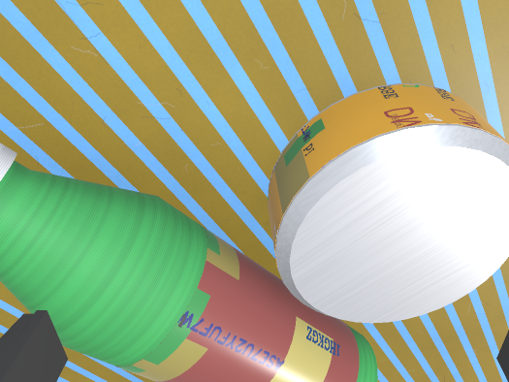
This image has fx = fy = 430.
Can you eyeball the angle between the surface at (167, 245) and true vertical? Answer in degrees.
18°

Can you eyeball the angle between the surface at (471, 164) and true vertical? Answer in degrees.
90°

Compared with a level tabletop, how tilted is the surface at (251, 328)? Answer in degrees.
52°

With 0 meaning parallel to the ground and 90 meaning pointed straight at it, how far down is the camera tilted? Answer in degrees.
53°

